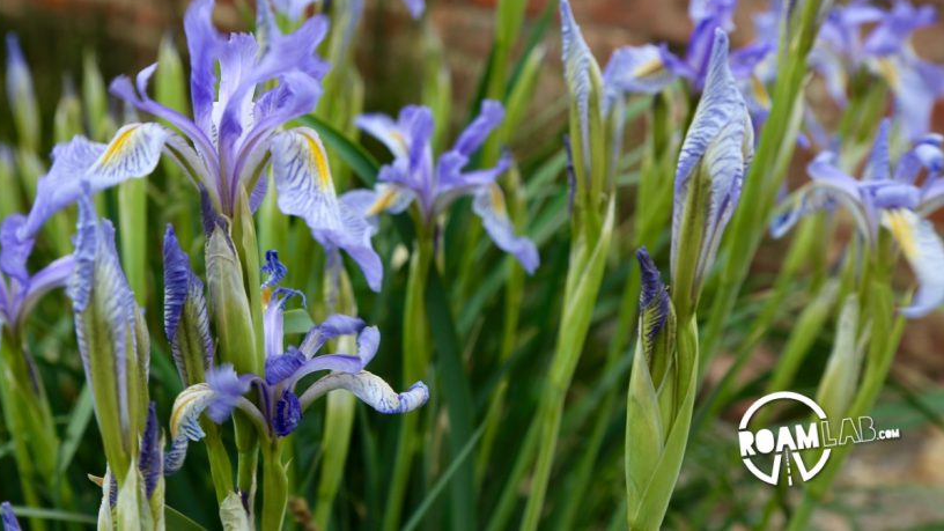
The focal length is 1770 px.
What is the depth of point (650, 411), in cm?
43.7
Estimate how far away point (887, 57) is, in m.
0.660
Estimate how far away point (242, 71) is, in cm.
44.5
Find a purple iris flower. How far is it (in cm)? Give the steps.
Position in the image: (223, 134)
Opposite edges: (60, 145), (316, 134)
Size in pixels = √((316 − 60)² + (145 − 134)²) = 256 px
Actual size ≈ 6.4 cm
Depth = focal length × actual size ÷ size in pixels = 1770 × 6.4 ÷ 256 = 44.2 cm
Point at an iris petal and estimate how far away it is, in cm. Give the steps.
Position in the image: (95, 168)
Opposite edges: (22, 228), (164, 128)
Size in pixels = √((164 − 22)² + (228 − 128)²) = 174 px
Actual size ≈ 4.4 cm
Depth = focal length × actual size ÷ size in pixels = 1770 × 4.4 ÷ 174 = 44.8 cm
